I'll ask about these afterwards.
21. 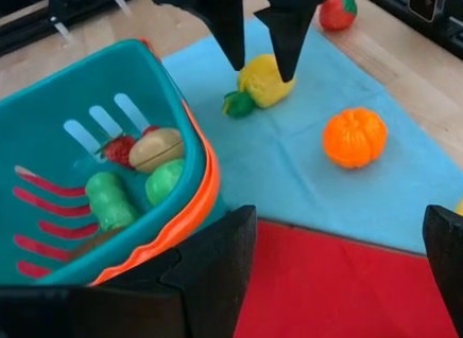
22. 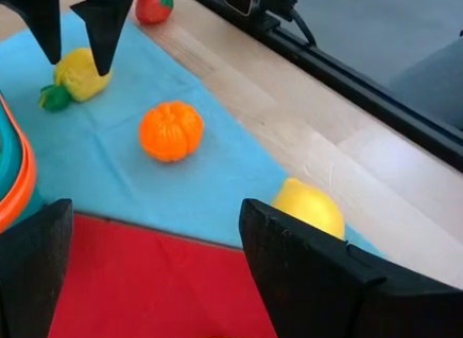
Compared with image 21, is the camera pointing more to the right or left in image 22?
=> right
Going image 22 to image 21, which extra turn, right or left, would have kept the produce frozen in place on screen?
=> right
